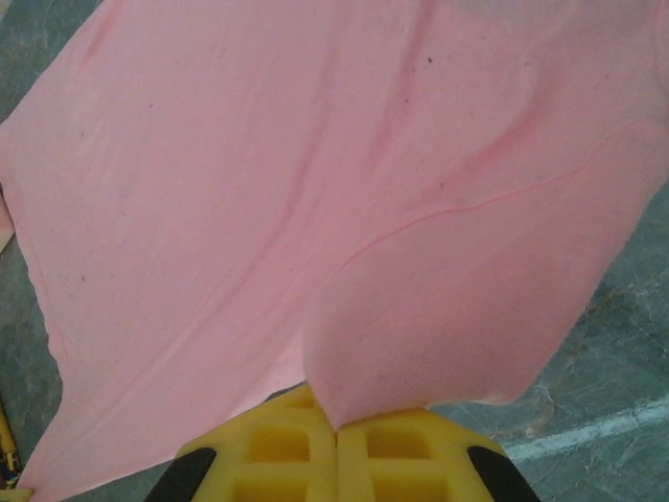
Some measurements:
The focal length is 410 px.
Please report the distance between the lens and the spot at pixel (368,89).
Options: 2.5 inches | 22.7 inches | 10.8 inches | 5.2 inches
10.8 inches
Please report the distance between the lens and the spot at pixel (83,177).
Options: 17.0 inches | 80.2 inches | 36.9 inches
17.0 inches
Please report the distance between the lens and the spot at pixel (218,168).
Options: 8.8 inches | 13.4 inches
13.4 inches
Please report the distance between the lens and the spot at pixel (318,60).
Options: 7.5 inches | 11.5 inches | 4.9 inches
11.5 inches
